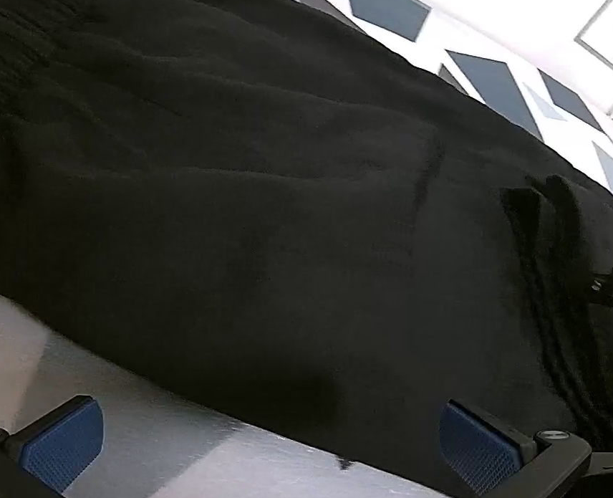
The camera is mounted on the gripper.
Prompt: Who is nearer to the camera, the spot at (237, 356) or the spot at (558, 50)?
Response: spot at (237, 356)

Prompt: Who is nearer to the camera, the spot at (172, 356) or the spot at (252, 150)?
Response: spot at (172, 356)

Prompt: Who is nearer to the camera, the spot at (5, 226) or the spot at (323, 328)?
Response: spot at (5, 226)

Prompt: how far away is the spot at (2, 44) from the camera in this shot
(in inches) Just the number.
Response: 7.2

